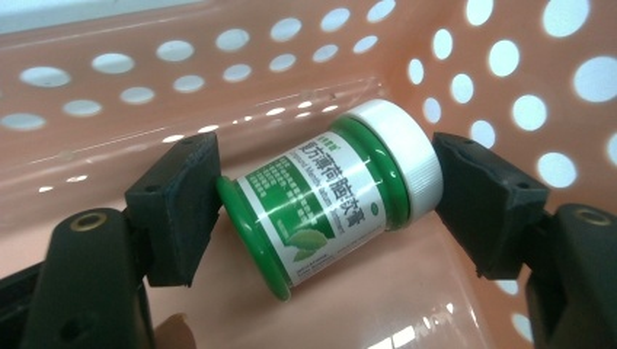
What is the 3D position of the green jar relative to the camera, given as x, y, z in centimeters with axes x right, y down, z forward? Answer: (0.5, 0.4, 7.4)
